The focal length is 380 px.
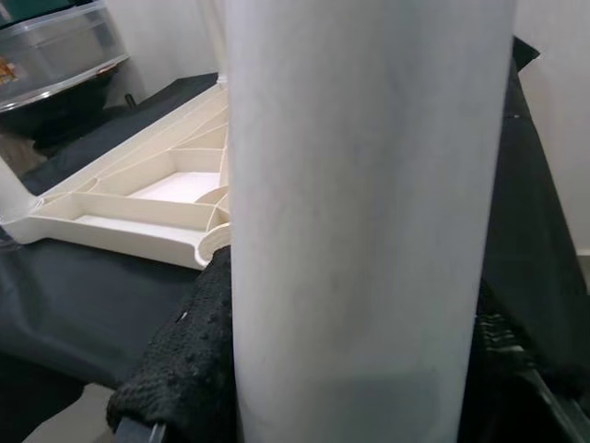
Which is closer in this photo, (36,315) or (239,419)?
(239,419)

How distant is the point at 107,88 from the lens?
977 mm

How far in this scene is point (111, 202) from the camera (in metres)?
0.423

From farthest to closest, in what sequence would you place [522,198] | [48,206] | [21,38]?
[21,38] > [48,206] > [522,198]

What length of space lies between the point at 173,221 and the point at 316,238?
35.0cm

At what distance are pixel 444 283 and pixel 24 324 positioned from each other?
38.1 centimetres

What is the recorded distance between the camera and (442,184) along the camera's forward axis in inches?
2.24

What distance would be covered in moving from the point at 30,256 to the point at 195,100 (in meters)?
0.375

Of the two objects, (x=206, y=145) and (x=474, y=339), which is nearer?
(x=474, y=339)

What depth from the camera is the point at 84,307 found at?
325mm

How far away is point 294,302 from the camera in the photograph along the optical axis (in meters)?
0.054

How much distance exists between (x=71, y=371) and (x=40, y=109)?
2.635 ft

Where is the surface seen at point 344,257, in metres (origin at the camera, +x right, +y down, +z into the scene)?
(0.007, 0.006, 0.054)

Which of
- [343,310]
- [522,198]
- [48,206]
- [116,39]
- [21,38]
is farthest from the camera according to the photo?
[116,39]

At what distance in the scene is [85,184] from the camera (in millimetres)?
454

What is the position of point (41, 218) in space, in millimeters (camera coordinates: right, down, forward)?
(-285, -1, 422)

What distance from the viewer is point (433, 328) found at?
5.5 cm

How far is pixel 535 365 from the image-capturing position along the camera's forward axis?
0.181 feet

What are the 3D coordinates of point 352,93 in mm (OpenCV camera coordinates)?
(8, -18, 54)

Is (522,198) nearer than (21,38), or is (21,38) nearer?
(522,198)

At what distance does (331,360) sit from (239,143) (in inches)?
1.40

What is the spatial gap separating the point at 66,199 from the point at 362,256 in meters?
0.477

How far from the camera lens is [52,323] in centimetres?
31.8
